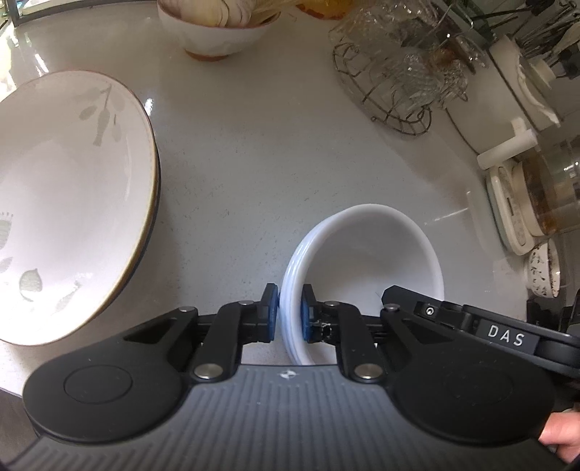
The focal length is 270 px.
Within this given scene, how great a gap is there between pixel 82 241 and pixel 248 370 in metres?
0.15

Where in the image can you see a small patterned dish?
(544, 268)

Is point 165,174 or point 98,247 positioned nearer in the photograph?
point 98,247

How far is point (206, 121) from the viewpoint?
211 mm

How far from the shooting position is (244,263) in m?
0.20

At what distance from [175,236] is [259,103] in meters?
0.14

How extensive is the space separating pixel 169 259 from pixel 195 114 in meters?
0.12

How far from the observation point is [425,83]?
0.744ft

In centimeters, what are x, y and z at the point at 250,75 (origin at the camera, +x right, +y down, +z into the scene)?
(-3.9, -15.5, 24.2)

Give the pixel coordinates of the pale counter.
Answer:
(253, 163)

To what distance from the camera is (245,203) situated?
207 mm

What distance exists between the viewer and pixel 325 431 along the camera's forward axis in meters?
0.04

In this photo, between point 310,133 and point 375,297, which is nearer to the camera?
point 375,297

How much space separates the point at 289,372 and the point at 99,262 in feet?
0.47

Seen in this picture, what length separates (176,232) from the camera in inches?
7.17

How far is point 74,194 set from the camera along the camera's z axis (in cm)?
14.1

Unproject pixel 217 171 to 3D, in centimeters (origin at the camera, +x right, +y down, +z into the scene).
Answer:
(-5.7, -4.5, 20.5)

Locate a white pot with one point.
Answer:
(514, 90)

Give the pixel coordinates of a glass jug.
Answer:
[554,187]

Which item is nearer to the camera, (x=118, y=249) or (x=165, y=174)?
(x=118, y=249)

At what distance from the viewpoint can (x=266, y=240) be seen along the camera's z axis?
20.6 centimetres
